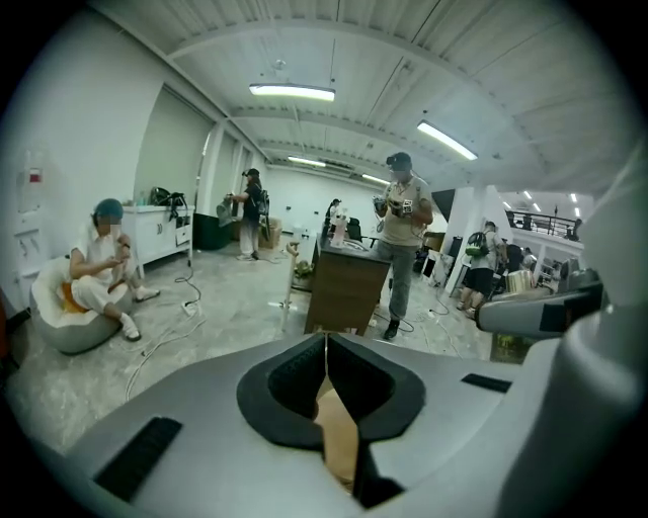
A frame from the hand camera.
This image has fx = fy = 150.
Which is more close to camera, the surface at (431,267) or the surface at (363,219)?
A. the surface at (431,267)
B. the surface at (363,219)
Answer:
A
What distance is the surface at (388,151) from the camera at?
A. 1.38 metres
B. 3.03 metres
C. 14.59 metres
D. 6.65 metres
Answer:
B
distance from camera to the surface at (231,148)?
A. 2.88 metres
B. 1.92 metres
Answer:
A
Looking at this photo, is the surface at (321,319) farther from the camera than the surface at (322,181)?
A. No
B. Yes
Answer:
A
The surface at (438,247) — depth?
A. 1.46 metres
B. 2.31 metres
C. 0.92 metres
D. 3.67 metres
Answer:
D
